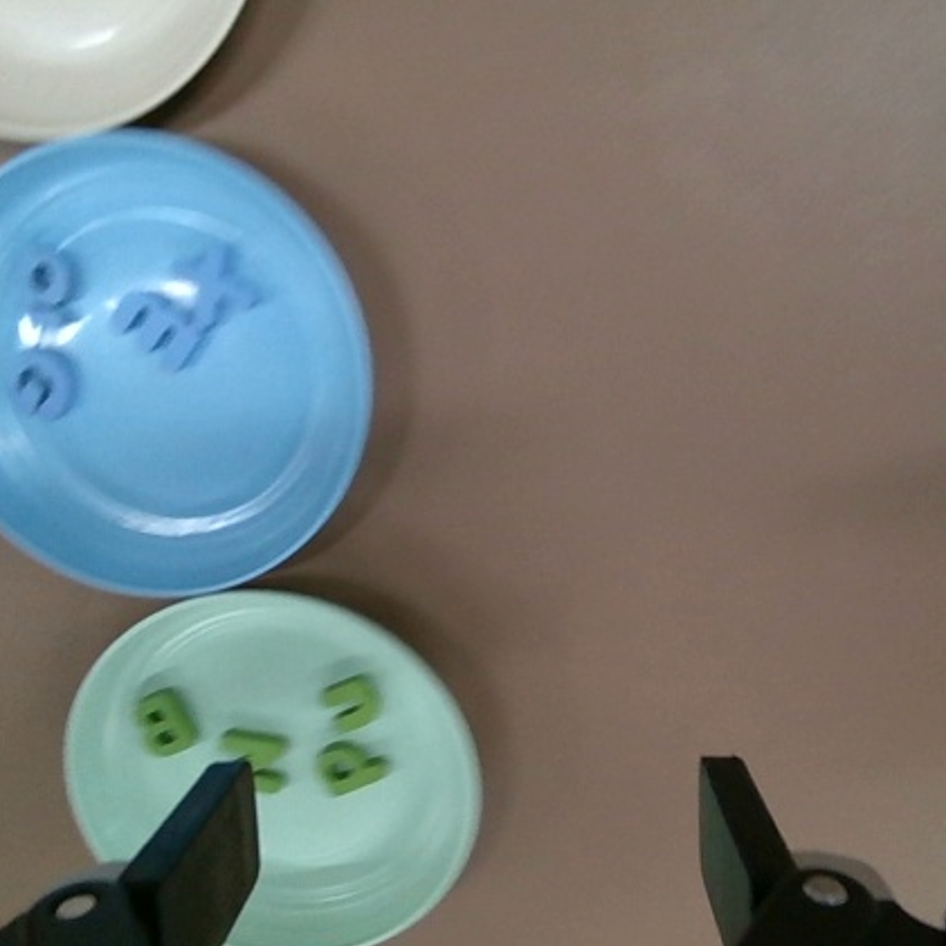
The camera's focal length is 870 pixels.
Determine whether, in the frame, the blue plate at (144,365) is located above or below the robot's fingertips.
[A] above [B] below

A

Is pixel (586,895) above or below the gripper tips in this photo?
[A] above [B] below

B

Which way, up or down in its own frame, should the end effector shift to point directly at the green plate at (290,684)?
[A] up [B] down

B

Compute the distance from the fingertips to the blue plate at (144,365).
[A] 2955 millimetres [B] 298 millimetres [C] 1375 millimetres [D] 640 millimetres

B

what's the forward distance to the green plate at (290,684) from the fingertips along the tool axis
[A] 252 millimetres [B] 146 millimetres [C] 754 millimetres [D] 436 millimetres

A

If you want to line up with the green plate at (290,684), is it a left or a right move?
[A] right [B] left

B

